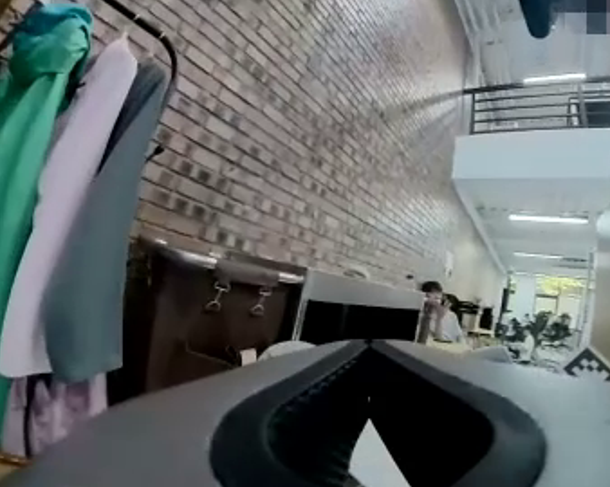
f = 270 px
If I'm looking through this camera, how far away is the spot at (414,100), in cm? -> 199.2cm
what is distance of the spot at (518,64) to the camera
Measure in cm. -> 331.9cm
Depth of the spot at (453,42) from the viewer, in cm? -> 270.7cm
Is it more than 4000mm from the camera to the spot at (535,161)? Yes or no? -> no
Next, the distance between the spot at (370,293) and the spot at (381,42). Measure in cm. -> 175.7cm
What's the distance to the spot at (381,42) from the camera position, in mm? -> 1559mm
